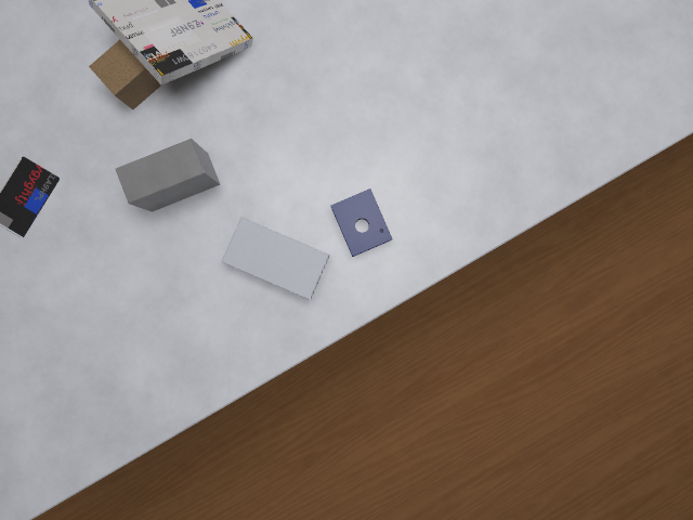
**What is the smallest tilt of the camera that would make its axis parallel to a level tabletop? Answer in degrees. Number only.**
88

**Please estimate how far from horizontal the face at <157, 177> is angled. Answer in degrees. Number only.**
0

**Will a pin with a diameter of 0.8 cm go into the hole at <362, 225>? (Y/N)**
Y.

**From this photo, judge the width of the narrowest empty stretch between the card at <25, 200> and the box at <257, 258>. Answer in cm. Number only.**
22.7

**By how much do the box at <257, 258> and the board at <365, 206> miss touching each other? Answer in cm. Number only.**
2.4

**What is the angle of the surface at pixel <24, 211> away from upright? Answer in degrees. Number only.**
90

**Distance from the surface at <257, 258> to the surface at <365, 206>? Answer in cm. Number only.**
14.1

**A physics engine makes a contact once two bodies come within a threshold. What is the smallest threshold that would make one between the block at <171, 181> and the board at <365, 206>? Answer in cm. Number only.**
13.7

